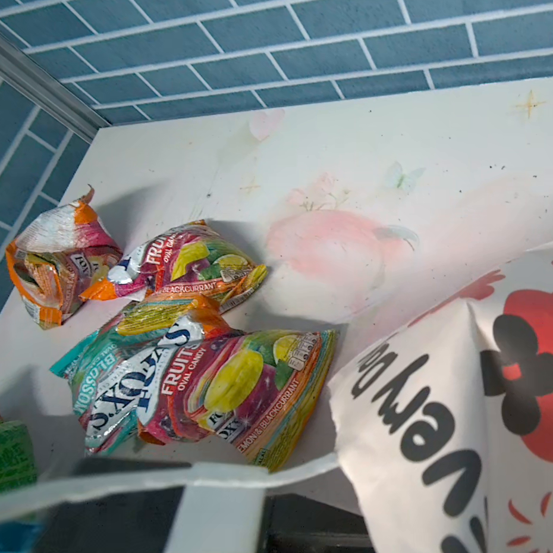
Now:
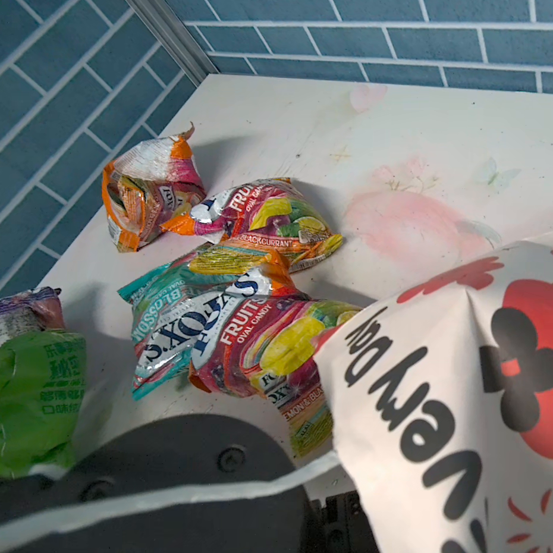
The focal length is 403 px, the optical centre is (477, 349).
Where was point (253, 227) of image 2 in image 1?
[173, 277]
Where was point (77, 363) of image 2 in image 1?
[22, 449]
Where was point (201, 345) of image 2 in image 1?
[144, 401]
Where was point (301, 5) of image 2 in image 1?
[179, 44]
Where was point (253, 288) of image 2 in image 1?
[185, 336]
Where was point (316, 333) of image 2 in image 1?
[254, 364]
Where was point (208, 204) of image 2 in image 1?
[124, 264]
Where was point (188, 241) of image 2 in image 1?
[113, 305]
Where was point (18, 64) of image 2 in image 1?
out of view
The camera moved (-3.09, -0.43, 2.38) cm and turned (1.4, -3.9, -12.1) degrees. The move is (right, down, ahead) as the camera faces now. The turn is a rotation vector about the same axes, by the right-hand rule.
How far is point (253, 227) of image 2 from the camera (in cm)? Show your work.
Same point in image 1: (173, 277)
Lens distortion: small, but non-square pixels can throw off triangulation
Estimated depth ≈ 36.9 cm
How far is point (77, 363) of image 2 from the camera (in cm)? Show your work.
Same point in image 1: (22, 449)
Lens distortion: small, but non-square pixels can throw off triangulation
Estimated depth ≈ 35.0 cm
